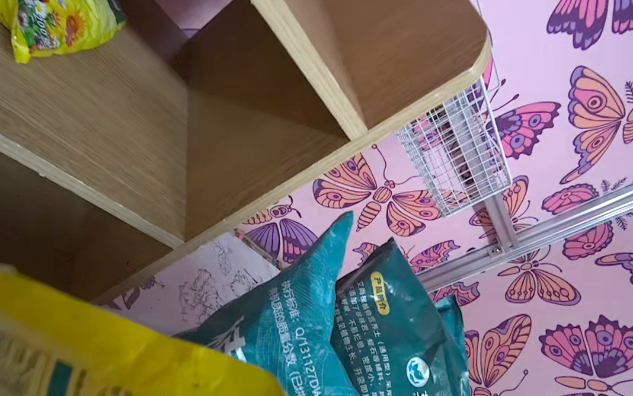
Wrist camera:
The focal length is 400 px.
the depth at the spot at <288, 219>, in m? That's 0.714 metres.
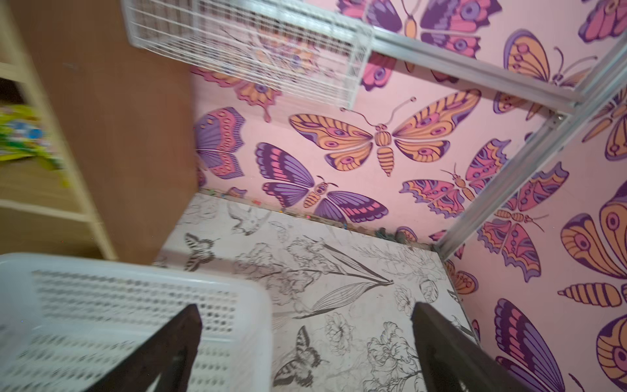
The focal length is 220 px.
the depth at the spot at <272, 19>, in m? That's 0.367 metres.
